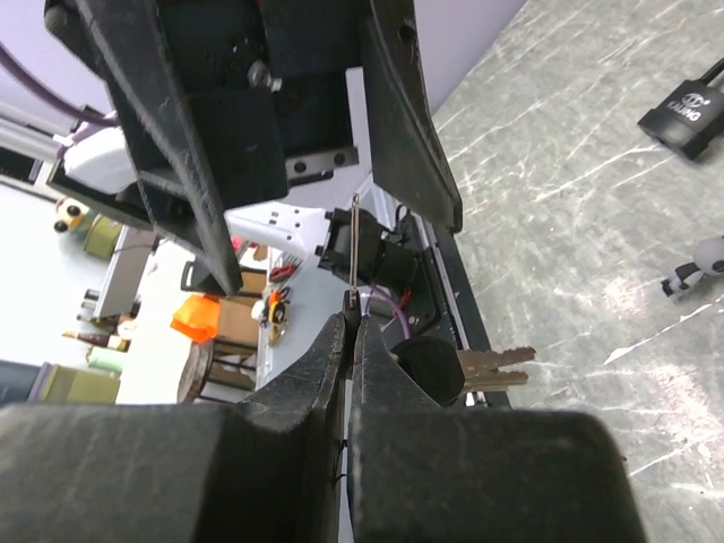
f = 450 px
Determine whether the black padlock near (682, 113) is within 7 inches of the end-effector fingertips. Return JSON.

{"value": false}

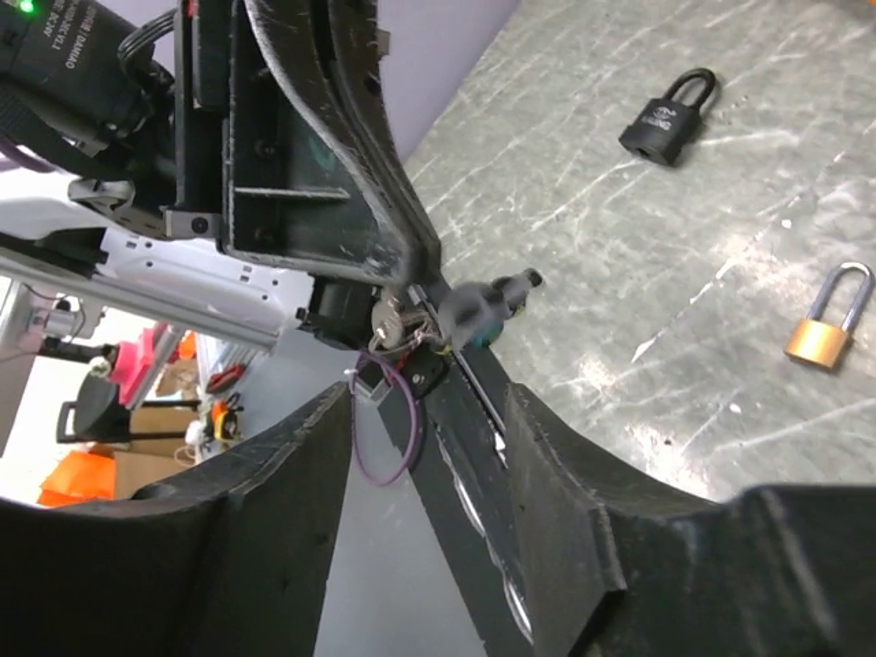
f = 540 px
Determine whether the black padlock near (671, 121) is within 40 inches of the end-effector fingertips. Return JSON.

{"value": true}

